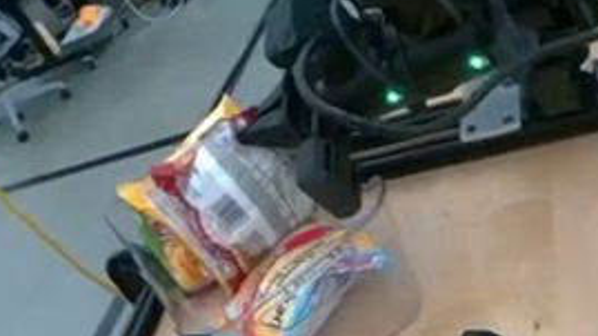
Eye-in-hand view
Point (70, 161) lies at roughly 11.3 ft from the camera.
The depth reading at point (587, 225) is 1.7 ft.
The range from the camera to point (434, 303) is 1.7 ft.
